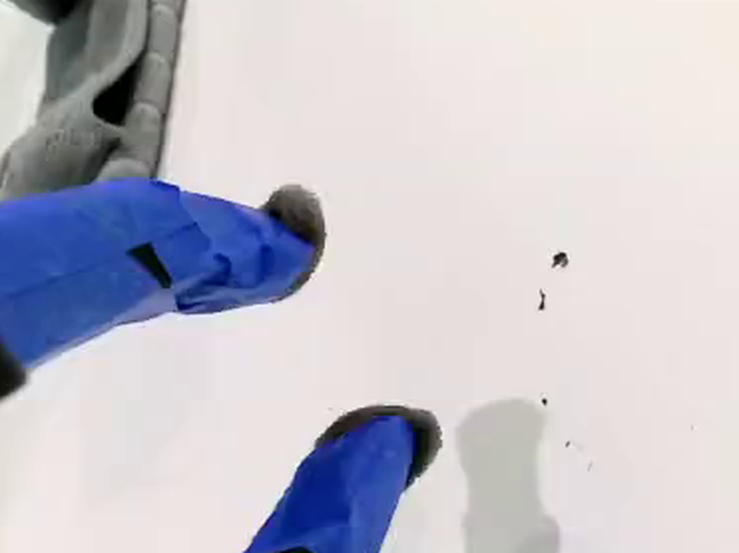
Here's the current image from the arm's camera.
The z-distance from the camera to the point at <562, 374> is 0.161 metres.
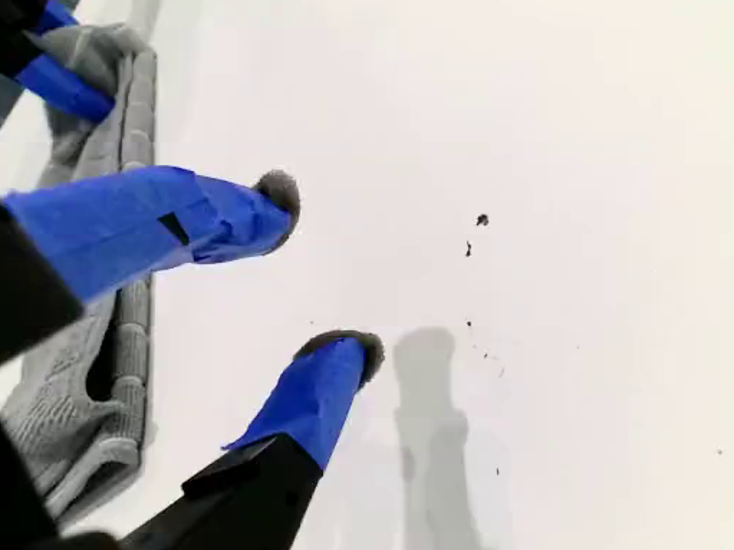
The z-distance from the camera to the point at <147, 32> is 0.455 metres.
